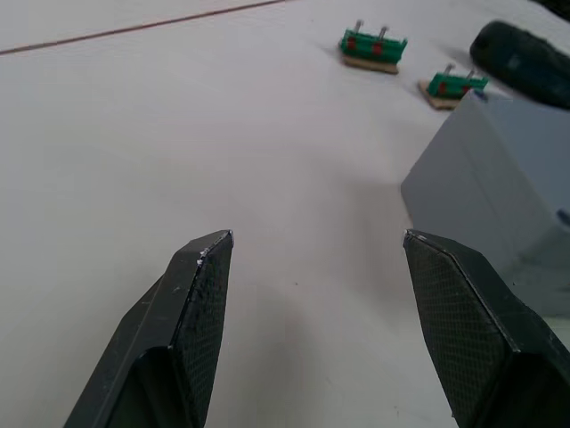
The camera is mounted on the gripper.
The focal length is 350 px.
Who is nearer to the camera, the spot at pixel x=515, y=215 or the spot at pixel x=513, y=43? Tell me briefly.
the spot at pixel x=515, y=215
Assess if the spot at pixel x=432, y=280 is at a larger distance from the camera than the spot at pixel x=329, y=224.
no
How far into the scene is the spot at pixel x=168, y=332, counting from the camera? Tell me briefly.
Roughly 5.6cm from the viewpoint.
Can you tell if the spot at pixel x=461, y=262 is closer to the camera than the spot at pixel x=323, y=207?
yes
